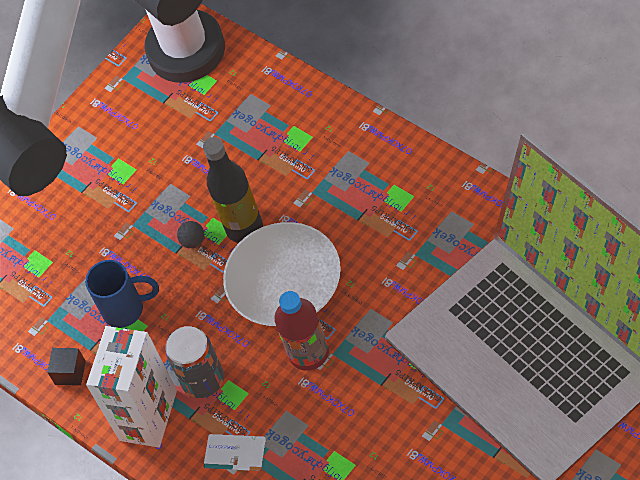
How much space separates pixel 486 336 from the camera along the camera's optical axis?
290.0 cm

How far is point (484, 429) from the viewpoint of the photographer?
2828mm

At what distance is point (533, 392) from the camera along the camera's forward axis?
2.843 meters

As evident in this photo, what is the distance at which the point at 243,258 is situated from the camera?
3025 mm

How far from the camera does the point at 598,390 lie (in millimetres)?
2827

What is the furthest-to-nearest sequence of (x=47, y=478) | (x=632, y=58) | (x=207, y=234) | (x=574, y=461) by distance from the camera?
(x=632, y=58)
(x=47, y=478)
(x=207, y=234)
(x=574, y=461)

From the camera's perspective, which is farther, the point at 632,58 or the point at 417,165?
the point at 632,58

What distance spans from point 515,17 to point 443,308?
1376 mm

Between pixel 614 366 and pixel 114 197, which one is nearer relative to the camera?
pixel 614 366

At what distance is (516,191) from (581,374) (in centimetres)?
28.3

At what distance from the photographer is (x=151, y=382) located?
9.313ft

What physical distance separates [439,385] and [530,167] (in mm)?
341

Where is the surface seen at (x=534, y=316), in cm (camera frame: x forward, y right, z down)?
(290.4, 31.4, 11.2)

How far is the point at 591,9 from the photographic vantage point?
414.6 cm

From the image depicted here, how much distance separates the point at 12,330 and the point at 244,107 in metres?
0.518

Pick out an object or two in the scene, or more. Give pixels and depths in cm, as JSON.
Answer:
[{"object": "mug", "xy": [117, 293], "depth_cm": 294.4}]

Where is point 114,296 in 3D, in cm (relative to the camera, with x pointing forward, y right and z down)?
(294.6, -30.5, 8.4)

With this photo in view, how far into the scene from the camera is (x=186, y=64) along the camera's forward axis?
3215 mm
